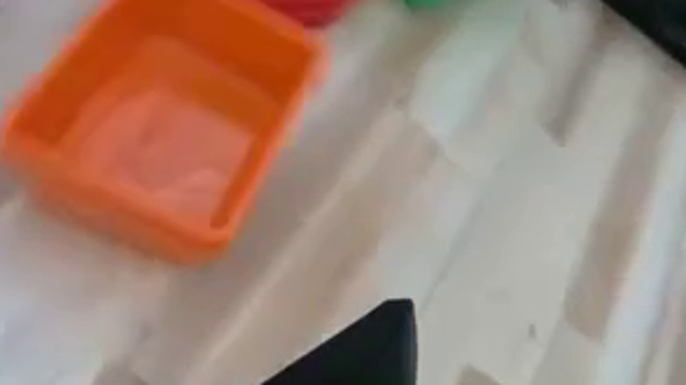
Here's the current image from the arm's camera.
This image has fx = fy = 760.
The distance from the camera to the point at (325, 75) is 56.3 cm.
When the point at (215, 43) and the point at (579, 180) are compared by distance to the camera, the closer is the point at (215, 43).
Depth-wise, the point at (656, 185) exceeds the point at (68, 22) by 13.7 cm.
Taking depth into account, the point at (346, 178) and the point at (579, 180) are 21.1 cm apart.
